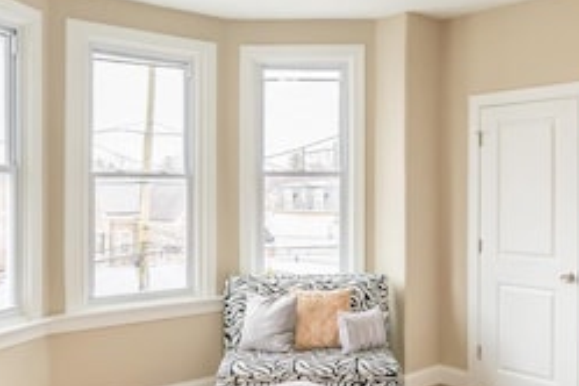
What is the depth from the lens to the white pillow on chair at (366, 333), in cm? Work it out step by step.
Edges: (338, 330), (387, 330)
Real size across the line of sight ≈ 30.2 cm
Apparent size = 387 - 338 = 49 px
Focal length ≈ 700 px
Depth = focal length * real size / apparent size = 700 * 30.2 / 49 = 431.4 cm
